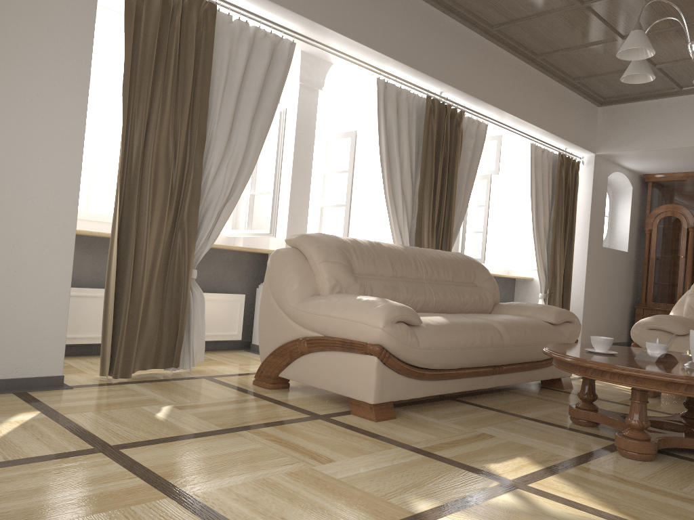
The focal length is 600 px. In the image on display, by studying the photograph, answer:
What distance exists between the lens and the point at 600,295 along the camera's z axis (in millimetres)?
7340

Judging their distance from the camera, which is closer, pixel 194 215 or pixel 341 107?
pixel 194 215

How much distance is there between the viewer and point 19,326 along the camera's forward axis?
2787 millimetres

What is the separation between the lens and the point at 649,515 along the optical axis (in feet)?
6.17

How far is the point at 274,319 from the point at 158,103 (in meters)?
1.35

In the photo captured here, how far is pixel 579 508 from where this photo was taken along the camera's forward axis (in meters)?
1.89

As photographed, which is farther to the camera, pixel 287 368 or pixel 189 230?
pixel 189 230

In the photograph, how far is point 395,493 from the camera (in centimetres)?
188

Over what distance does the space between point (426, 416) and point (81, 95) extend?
2313mm

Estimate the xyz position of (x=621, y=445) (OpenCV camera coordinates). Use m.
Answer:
(1.15, 0.78, 2.52)

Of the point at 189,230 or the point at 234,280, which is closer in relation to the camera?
the point at 189,230

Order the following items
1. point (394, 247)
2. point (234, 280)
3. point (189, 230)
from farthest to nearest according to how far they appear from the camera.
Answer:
1. point (234, 280)
2. point (394, 247)
3. point (189, 230)

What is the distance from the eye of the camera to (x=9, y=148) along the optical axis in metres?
2.72

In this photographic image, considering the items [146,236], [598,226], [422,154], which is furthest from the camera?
[598,226]

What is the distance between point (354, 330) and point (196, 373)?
1.23 metres

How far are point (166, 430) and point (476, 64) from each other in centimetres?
418

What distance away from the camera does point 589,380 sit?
3.07m

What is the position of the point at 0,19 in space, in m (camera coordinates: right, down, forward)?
(-1.54, -1.07, 2.67)

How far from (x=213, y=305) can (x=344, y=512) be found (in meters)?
2.92

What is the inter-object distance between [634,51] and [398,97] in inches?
88.0

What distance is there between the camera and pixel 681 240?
25.1 ft

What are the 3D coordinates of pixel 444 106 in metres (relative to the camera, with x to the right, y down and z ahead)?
(0.82, -1.30, 5.09)

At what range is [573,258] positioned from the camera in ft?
22.6
